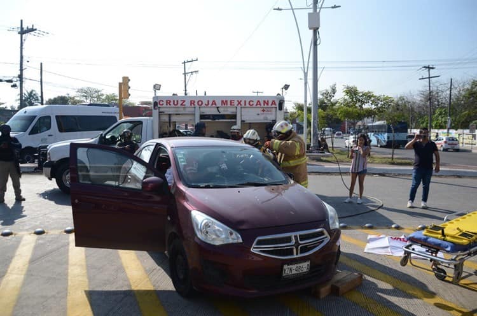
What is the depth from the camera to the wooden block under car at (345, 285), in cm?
409.0
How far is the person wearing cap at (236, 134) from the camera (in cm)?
883.6
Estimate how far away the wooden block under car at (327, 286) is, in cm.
391.0
